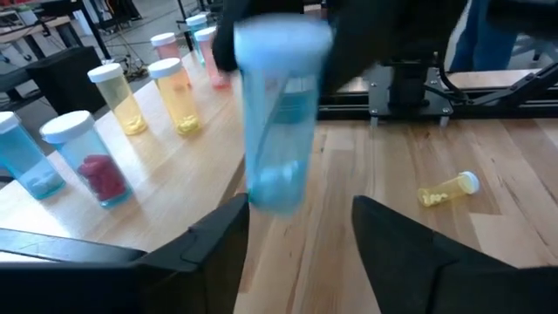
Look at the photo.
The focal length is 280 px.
[request] Knock the yellow medicine bottle near (167,71) into the white cap near (68,126): which way does the white cap near (68,126) go on camera, left or right?
[reply] Left.
[request] If a banner gradually covered the image from the bottom up, which of the blue bottle near (282,40) or the white cap near (68,126) would be hidden first?
[reply] The white cap.
[request] After a vertical flip of this frame, where would the yellow medicine bottle near (167,71) appear: right or left?
[reply] Left.
[request] Suppose the image were accidentally flipped horizontally. Would the white cap near (68,126) then show up to the right or left of the blue bottle near (282,40)?
[reply] Right.
[request] A graduated filter darkens the photo progressively toward its bottom edge. Which of the yellow medicine bottle near (167,71) or the white cap near (68,126) gets darkened more?
[reply] The white cap.
